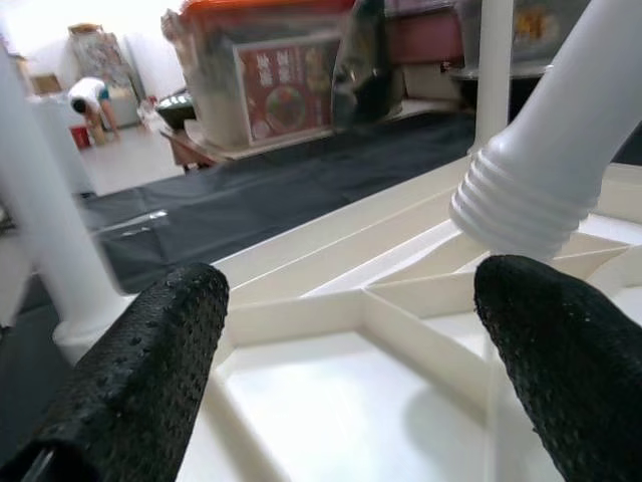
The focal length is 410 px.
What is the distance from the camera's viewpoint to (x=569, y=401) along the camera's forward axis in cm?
6.8

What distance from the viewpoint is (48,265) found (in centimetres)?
24.1

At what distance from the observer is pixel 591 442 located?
0.064 m

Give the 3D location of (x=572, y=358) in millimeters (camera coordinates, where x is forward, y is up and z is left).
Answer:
(68, -20, -41)

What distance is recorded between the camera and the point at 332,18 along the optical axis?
33.41 inches

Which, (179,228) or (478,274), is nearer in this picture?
(478,274)

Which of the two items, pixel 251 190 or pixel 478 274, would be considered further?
pixel 251 190

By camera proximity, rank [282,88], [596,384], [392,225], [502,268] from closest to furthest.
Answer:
[596,384], [502,268], [392,225], [282,88]

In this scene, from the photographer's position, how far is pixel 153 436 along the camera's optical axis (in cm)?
6.2

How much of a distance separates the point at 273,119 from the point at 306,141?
8.8cm

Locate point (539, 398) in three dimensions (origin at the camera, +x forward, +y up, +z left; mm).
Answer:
(78, -30, -41)

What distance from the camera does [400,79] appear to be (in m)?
1.014

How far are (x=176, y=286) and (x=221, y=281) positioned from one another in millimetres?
19

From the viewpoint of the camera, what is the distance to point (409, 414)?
0.665ft

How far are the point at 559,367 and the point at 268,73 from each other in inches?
33.17

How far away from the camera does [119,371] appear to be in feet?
0.195

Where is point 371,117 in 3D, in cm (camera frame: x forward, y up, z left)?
(92.1, 27.8, -10.5)

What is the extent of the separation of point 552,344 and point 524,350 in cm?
1.0

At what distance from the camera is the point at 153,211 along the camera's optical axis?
0.597 metres

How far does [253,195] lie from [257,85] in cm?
32.8

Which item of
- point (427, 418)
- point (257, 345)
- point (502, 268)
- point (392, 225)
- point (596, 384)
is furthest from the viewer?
point (392, 225)

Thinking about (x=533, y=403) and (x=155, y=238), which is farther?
(x=155, y=238)

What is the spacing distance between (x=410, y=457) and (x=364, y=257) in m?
0.176
